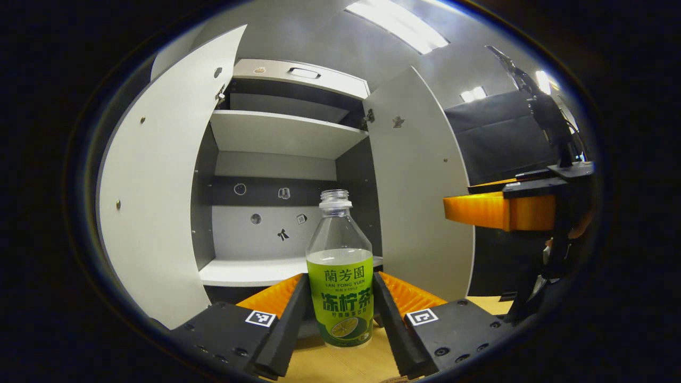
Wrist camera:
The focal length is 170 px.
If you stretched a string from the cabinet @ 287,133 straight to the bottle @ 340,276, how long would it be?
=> 502 millimeters
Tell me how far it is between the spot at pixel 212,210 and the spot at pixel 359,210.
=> 518 millimeters
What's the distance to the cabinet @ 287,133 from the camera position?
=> 488 millimeters
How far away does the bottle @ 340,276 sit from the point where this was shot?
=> 109 millimeters
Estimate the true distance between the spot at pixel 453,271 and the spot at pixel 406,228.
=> 165 millimeters
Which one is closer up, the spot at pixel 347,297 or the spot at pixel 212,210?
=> the spot at pixel 347,297
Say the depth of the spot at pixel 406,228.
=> 380 millimeters
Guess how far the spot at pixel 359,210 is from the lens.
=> 572 millimeters
